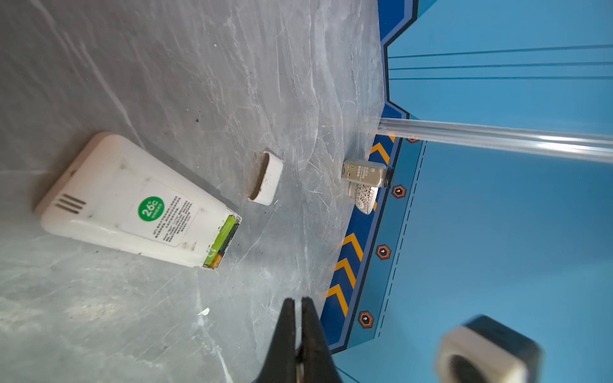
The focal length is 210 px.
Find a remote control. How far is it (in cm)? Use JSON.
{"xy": [132, 205], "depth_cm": 12.5}
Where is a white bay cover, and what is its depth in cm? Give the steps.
Position in the image: (265, 179)
Opposite edges: (259, 203), (275, 154)
Size in the image = √((275 - 259)² + (203 - 154)²) = 52 px
Actual size ≈ 5.4 cm
Depth = focal length · actual size / size in the image = 210 · 5.4 / 52 = 21.8 cm
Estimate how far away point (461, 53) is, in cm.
49.0
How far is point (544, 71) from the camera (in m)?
0.459
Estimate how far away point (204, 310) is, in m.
0.215
